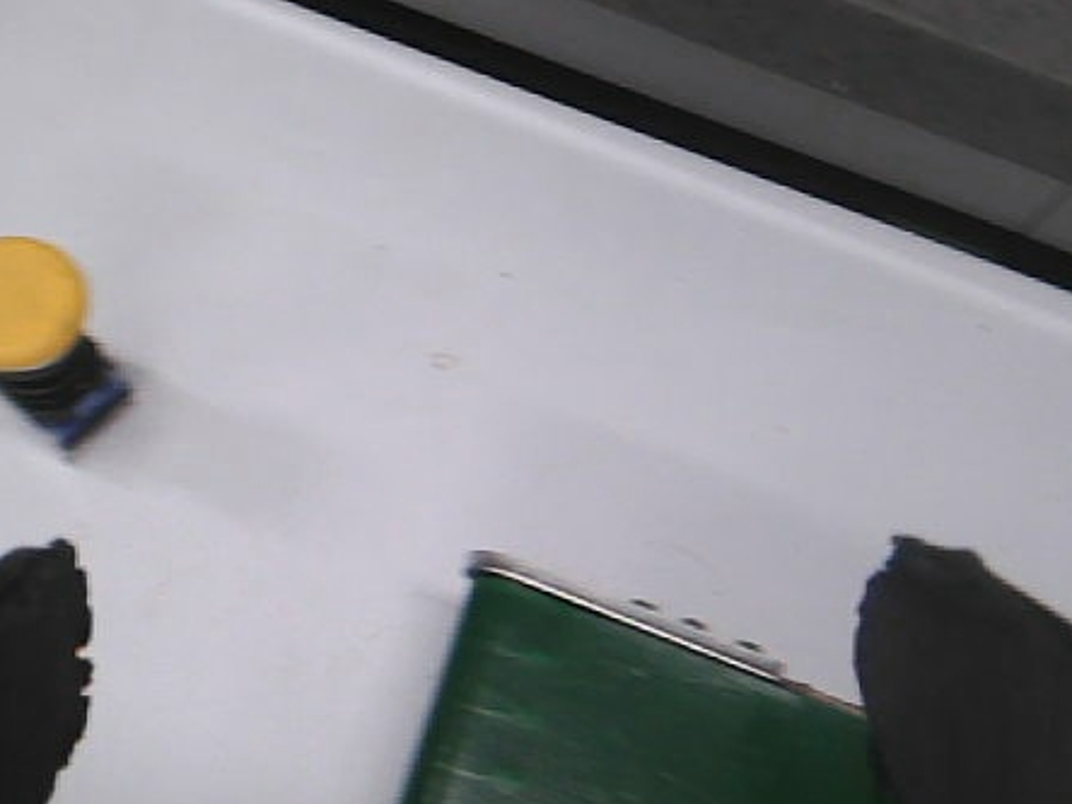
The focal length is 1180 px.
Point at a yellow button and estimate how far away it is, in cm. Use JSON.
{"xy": [10, 295], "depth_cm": 30.4}
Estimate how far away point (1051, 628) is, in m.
0.095
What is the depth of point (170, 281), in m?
0.393
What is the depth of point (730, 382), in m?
0.406
